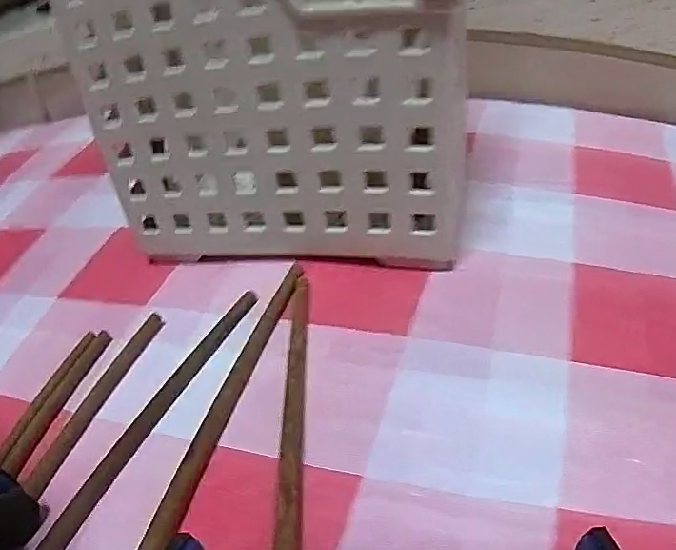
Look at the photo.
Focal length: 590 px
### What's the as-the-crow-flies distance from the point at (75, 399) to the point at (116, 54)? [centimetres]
About 12.9 cm apart.

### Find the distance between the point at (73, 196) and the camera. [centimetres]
Estimated at 34.7 cm.

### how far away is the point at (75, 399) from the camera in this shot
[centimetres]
About 20.4 cm from the camera.

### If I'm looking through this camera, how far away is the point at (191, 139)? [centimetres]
It's roughly 21.9 cm from the lens.

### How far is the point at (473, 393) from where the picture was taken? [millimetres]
It's roughly 182 mm from the lens.

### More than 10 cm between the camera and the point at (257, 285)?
yes

